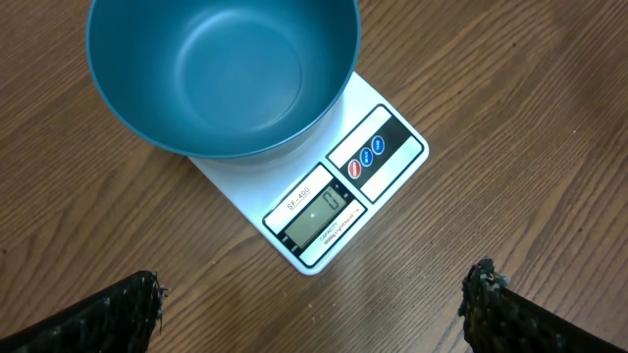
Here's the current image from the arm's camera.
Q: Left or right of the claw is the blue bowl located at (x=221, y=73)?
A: left
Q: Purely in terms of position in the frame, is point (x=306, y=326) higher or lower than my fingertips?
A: lower
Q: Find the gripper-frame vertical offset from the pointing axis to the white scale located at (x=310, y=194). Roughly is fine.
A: down by 0.05 meters
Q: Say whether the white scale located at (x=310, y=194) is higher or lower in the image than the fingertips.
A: higher
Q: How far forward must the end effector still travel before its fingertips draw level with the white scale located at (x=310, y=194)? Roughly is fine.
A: about 0.15 meters
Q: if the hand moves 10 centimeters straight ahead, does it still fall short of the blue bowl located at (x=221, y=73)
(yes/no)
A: yes
